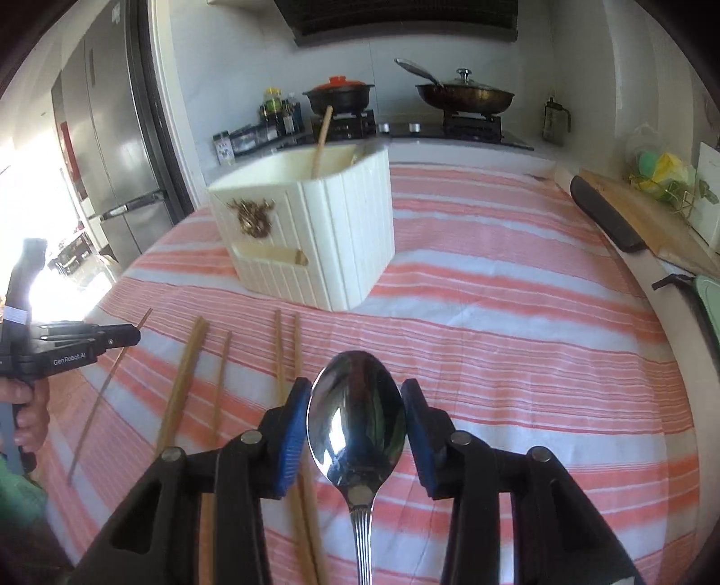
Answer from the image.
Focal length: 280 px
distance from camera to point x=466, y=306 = 24 centimetres
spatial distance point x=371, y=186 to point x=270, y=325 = 16 centimetres
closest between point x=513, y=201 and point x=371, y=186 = point x=371, y=186
